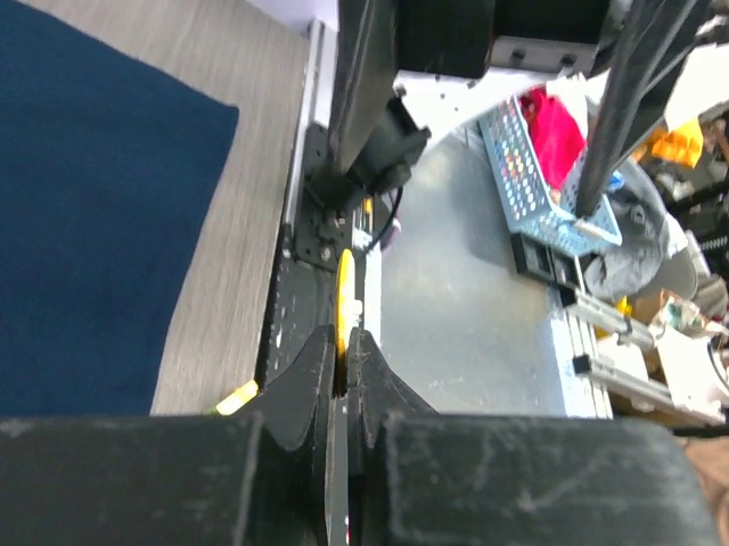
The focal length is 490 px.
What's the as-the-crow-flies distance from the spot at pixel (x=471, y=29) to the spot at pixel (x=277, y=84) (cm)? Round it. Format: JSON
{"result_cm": 46}
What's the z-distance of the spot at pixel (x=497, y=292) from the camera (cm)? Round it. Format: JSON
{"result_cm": 72}
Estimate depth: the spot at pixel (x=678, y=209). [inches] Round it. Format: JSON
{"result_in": 128}
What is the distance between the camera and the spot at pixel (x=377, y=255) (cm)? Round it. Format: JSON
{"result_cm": 59}
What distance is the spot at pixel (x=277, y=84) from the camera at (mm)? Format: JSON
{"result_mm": 612}
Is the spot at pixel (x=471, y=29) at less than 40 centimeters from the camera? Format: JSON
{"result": true}
